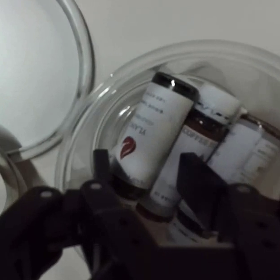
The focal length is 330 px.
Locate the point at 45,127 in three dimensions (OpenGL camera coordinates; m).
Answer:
(-0.060, 0.008, -0.203)

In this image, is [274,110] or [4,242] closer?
[4,242]

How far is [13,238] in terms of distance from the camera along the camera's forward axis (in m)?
0.09

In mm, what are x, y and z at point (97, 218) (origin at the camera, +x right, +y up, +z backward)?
(-13, -24, -100)

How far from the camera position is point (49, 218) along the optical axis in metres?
0.11

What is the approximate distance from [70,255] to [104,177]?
0.11 m

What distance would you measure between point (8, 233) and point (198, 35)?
0.562 ft

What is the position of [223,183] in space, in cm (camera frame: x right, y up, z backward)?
(3.3, -1.7, -14.0)

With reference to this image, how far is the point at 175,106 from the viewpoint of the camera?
0.17 m

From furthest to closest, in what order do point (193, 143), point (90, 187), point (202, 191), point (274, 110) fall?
point (274, 110)
point (193, 143)
point (202, 191)
point (90, 187)

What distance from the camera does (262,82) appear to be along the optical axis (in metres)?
0.23

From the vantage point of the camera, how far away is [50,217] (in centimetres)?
10.8

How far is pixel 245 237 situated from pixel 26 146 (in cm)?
14.4

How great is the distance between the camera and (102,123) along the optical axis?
0.669ft

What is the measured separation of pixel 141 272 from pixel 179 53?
16.3 cm

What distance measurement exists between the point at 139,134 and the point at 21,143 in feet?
0.27

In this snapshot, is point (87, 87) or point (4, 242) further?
point (87, 87)

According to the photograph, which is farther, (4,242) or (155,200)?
(155,200)

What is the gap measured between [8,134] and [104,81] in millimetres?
70

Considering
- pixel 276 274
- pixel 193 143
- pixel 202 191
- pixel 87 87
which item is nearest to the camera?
pixel 276 274

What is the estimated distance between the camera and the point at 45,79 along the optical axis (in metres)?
0.20

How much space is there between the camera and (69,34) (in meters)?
0.20

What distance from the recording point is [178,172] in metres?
0.18
